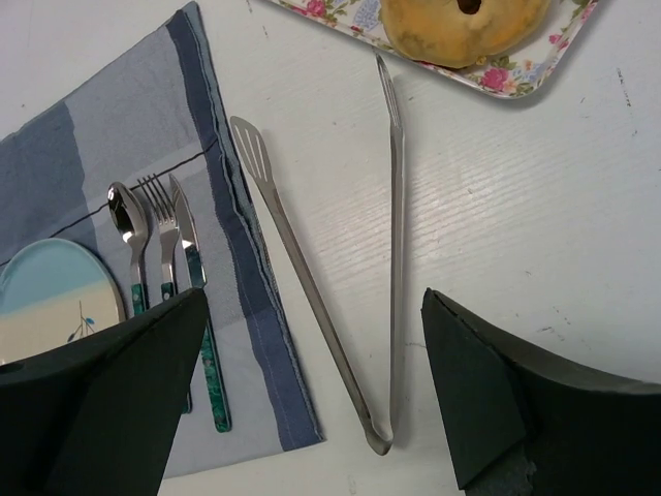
The image puts the floral rectangular tray at (504, 79) at a depth of 11 inches.
The image puts the point at (365, 17) at a depth of 12 inches.
The image puts the point at (618, 361) at a depth of 9 inches.
The image puts the point at (504, 410) at a depth of 3 inches.
The image puts the point at (498, 359) at a depth of 3 inches.
The image puts the point at (403, 58) at a depth of 12 inches.
